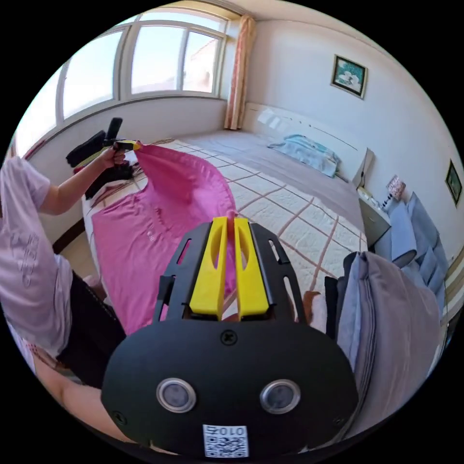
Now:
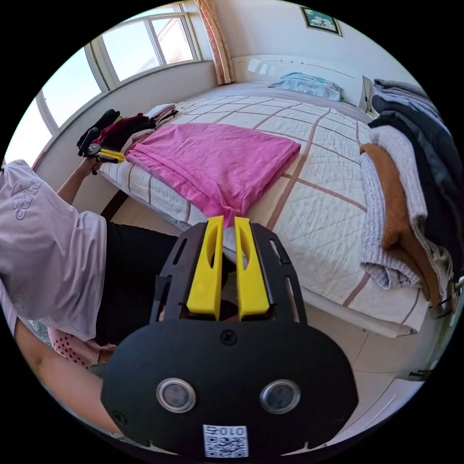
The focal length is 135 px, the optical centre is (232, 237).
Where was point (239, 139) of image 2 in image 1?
hidden
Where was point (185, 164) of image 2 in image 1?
[124, 275]
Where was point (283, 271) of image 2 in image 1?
on the gripper
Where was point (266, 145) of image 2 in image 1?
hidden
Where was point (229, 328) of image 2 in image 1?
on the gripper
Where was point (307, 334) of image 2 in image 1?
on the gripper
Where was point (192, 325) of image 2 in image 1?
on the gripper
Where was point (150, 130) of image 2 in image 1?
[126, 181]
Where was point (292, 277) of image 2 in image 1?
on the gripper
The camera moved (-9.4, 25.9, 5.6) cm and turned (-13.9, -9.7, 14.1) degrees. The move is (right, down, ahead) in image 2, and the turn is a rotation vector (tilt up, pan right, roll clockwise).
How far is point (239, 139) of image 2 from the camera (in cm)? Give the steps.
Match in image 1: hidden, so can't triangulate
Depth ≈ 29.0 cm
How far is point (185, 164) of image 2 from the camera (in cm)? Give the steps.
Match in image 1: (124, 275)
Lens distortion: too large to triangulate
Depth ≈ 28.8 cm
